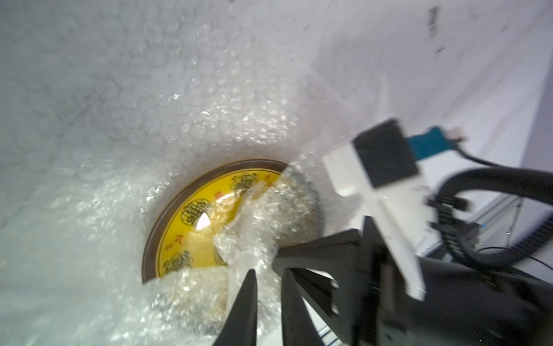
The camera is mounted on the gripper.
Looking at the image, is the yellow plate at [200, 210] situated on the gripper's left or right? Left, no doubt.
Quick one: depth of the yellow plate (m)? The yellow plate sits about 0.143 m away.
